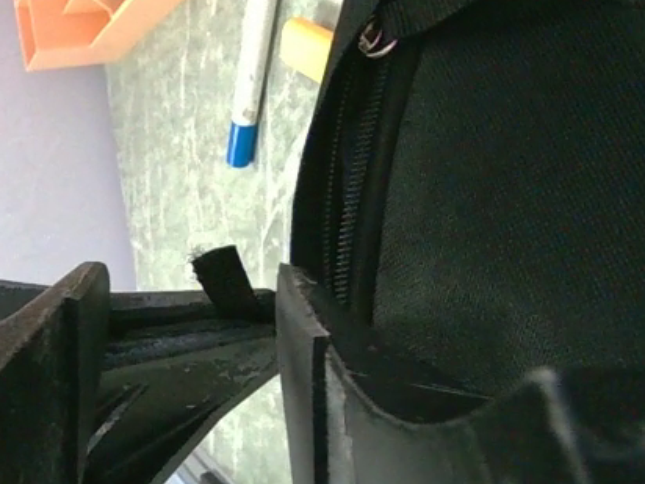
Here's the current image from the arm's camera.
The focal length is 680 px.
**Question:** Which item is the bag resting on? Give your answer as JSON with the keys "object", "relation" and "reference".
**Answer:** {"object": "bag", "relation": "on", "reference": "table"}

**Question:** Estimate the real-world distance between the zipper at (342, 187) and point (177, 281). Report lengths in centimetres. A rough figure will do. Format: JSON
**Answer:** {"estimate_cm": 45}

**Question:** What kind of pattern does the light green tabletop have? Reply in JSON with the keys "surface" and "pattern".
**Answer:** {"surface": "light green tabletop", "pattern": "mottled with pale streaks"}

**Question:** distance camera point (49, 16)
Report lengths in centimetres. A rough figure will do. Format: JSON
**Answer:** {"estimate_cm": 54}

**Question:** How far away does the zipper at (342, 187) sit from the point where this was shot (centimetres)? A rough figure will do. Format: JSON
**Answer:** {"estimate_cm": 18}

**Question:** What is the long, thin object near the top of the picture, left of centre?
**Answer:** A pen or marker

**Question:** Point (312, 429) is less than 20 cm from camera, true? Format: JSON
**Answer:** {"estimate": true}

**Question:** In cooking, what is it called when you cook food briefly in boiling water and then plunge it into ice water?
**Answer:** Blanching

